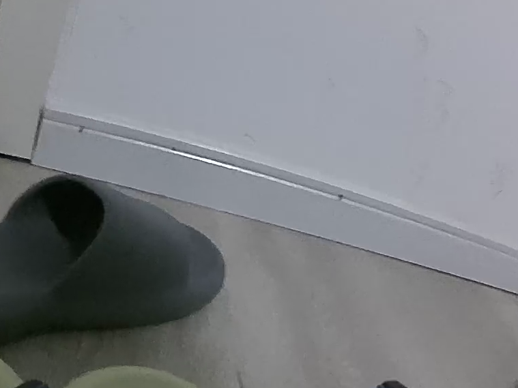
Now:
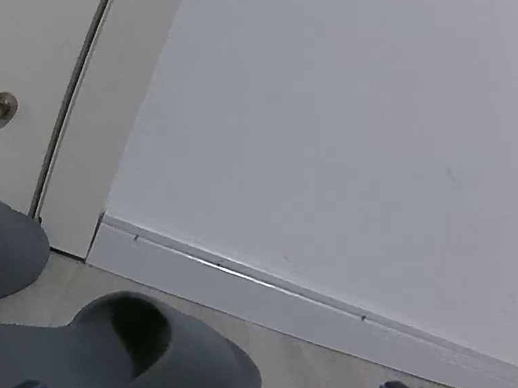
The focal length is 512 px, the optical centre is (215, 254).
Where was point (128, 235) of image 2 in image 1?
[73, 128]
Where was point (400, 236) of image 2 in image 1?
[374, 106]
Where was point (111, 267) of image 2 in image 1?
[59, 165]
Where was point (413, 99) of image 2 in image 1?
out of view
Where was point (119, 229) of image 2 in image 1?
[63, 123]
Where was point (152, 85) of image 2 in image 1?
out of view
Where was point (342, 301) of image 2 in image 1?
[315, 181]
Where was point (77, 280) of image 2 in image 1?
[22, 183]
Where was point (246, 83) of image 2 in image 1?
out of view
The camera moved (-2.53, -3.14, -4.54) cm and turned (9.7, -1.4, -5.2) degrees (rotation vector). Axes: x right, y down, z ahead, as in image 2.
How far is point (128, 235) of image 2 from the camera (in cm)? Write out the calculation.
In image 1: (73, 128)
Lens distortion: too large to triangulate
Estimated depth ≈ 53.7 cm
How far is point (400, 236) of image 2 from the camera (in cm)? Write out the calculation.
In image 1: (374, 106)
Lens distortion: too large to triangulate
Estimated depth ≈ 56.6 cm
